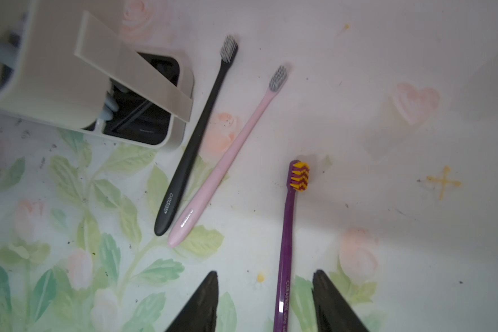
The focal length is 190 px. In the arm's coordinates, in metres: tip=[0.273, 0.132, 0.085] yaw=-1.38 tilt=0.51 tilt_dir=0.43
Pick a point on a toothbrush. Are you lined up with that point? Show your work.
Toothbrush: pixel (190, 215)
Spot straight below the gripper: (277, 232)
Gap right in the picture ≈ -0.081 m
Gap up in the picture ≈ 0.014 m
Picture right, in the arm's axes = (cos(yaw), sin(yaw)) = (cos(-1.38), sin(-1.38)) = (0.190, -0.982)
Picture up, in the arm's axes = (-sin(yaw), cos(yaw)) = (0.982, 0.190)
Move = gap right × picture right + gap up × picture up = -0.081 × (0.190, -0.982) + 0.014 × (0.982, 0.190) = (-0.002, 0.082) m
New position = tip + move = (0.273, 0.132) + (-0.002, 0.082) = (0.271, 0.214) m
Length of the move = √((-0.002)² + 0.082²) = 0.082 m
Lined up (within 0.02 m)? 0.082 ≥ 0.02, so no
